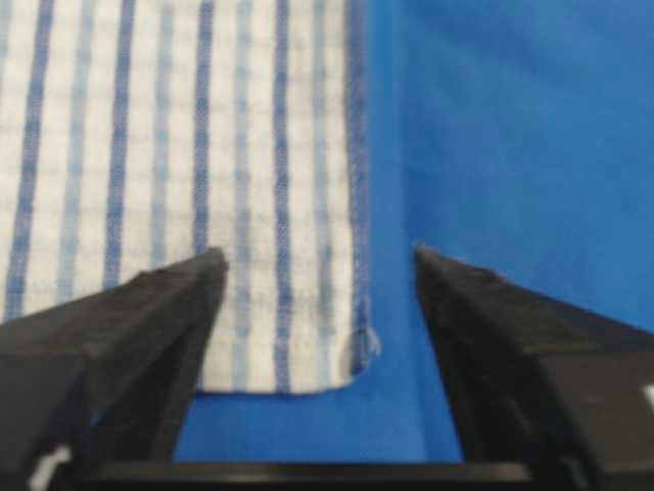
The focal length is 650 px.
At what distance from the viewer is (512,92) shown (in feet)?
0.806

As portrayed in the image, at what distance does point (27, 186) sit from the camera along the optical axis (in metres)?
0.204

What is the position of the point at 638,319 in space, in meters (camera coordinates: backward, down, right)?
(-0.232, 0.028, 0.115)

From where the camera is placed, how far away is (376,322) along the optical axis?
0.692 feet

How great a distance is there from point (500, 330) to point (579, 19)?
0.198 meters

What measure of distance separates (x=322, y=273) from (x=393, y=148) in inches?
2.07

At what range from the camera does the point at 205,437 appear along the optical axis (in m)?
0.195

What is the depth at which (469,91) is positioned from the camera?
242 mm

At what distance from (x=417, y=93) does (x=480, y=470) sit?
16.9cm

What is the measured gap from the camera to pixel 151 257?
0.205 meters

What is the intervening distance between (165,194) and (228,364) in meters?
0.058

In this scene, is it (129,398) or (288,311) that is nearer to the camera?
(129,398)

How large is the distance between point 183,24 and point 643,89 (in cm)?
18.0

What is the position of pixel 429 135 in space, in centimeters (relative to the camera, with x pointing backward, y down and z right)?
(-23.4, -3.8, 4.1)

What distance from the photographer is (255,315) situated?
0.675 feet

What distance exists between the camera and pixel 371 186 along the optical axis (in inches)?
8.78

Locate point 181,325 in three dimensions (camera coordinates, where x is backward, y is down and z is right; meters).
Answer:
(-0.131, 0.017, -0.027)

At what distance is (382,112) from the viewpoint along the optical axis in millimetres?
231

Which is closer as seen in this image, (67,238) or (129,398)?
(129,398)

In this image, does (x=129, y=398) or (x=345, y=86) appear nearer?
(x=129, y=398)

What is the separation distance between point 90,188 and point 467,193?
128 millimetres
